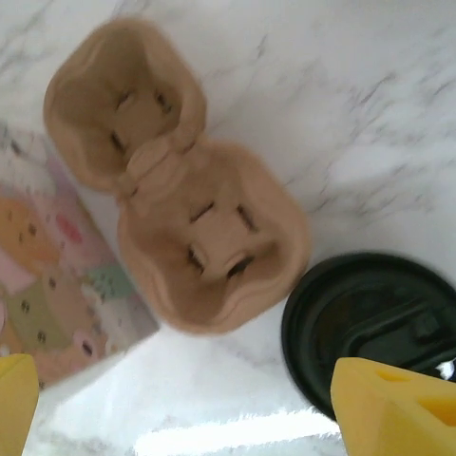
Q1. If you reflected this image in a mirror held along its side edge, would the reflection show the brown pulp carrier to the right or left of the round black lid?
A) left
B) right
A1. B

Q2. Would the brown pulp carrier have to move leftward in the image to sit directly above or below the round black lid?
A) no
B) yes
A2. A

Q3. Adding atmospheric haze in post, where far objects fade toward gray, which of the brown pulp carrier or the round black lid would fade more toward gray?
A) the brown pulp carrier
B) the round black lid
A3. A

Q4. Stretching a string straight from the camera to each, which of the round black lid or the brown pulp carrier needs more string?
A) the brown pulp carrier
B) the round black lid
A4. A

